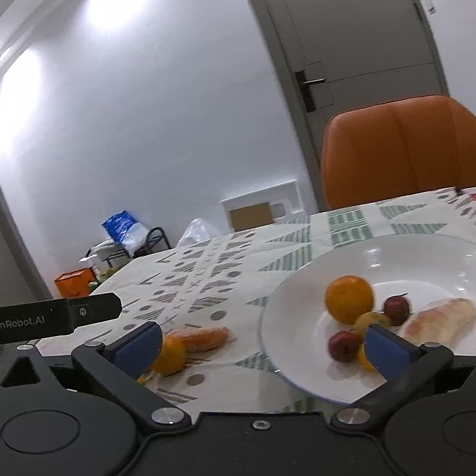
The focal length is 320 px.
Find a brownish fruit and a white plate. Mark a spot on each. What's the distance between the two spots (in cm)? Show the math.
Brownish fruit: at (345, 343), depth ≈ 21.8 cm
White plate: at (432, 268), depth ≈ 26.7 cm
Gap in the image plane ≈ 11.2 cm
Depth gap = 26.7 - 21.8 = 4.9 cm
Distance = sqrt(gap in the image plane^2 + depth gap^2) = sqrt(11.2^2 + 4.9^2) = 12.2 cm
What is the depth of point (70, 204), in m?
2.137
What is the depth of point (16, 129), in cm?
194.2
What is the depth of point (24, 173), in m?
2.111
